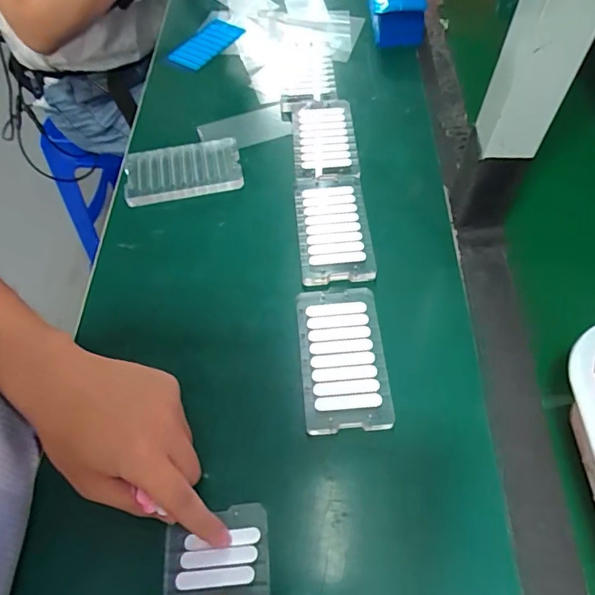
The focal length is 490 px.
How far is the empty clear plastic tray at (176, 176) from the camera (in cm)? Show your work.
Endpoints: (123, 185), (240, 165)
True span ≈ 12.6 cm
Span in the image = sqrt((240 - 123)^2 + (185 - 165)^2) = 119 px
Depth = focal length * true span / span in the image = 490 * 12.6 / 119 = 51.9 cm
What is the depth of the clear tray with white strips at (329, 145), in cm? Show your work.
Endpoints: (321, 100), (321, 176)
True span ≈ 8.3 cm
Span in the image = 176 - 100 = 76 px
Depth = focal length * true span / span in the image = 490 * 8.3 / 76 = 53.5 cm
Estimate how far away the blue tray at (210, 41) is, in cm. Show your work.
Endpoints: (178, 65), (232, 24)
True span ≈ 9.0 cm
Span in the image = sqrt((232 - 178)^2 + (65 - 24)^2) = 68 px
Depth = focal length * true span / span in the image = 490 * 9.0 / 68 = 64.9 cm
